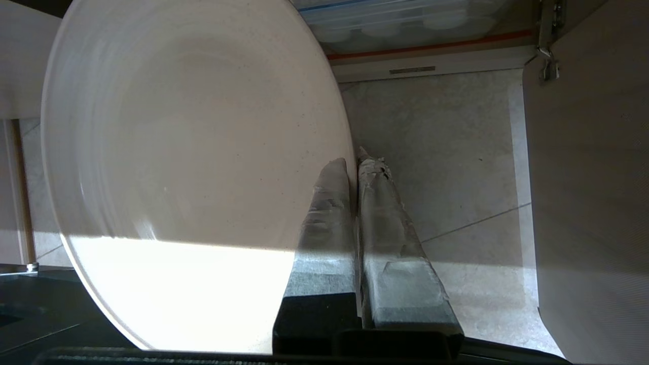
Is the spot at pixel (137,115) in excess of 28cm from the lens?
No
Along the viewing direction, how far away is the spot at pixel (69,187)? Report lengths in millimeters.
~191mm
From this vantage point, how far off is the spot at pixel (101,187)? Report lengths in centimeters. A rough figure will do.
~20cm
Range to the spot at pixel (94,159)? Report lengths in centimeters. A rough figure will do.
~19cm
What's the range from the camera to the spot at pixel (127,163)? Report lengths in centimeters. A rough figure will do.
~19cm
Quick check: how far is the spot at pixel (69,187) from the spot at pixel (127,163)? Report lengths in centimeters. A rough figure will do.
~4cm
